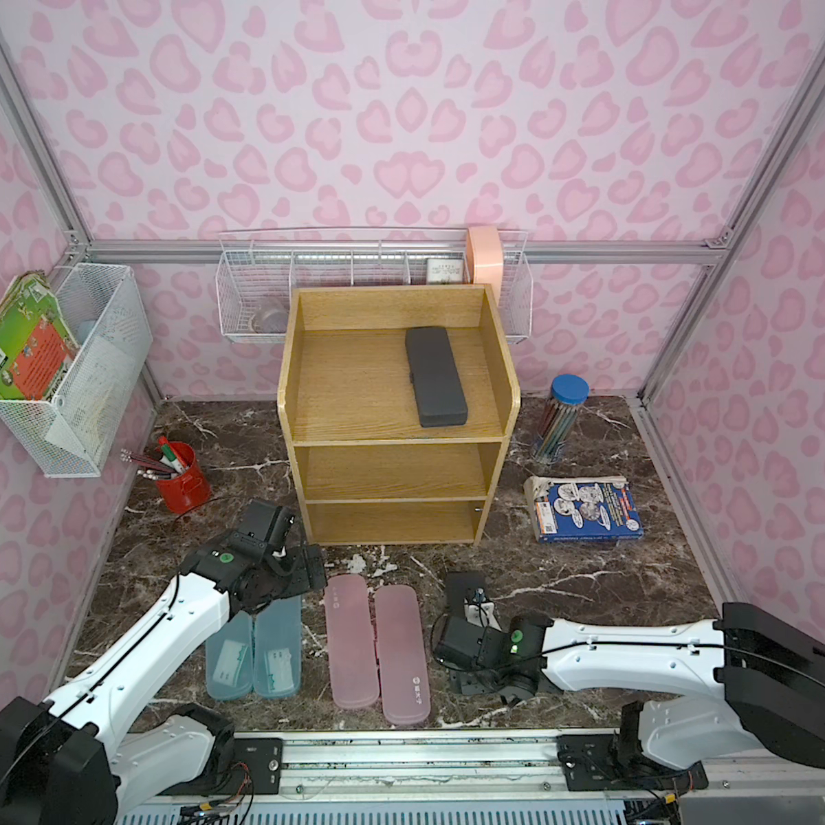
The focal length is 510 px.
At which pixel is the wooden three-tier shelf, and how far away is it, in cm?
(370, 474), 88.6 cm
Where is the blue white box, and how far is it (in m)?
(561, 508), 1.001 m
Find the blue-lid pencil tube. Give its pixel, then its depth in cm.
(570, 392), 96.4 cm
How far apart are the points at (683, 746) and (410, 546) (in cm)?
51.2
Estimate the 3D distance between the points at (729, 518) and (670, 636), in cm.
66.5
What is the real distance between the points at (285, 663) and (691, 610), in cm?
70.5
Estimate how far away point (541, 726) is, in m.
0.79
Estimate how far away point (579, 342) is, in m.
1.17
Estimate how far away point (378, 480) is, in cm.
87.0
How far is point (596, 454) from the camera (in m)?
1.12
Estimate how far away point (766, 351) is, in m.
0.91
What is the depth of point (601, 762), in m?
0.74
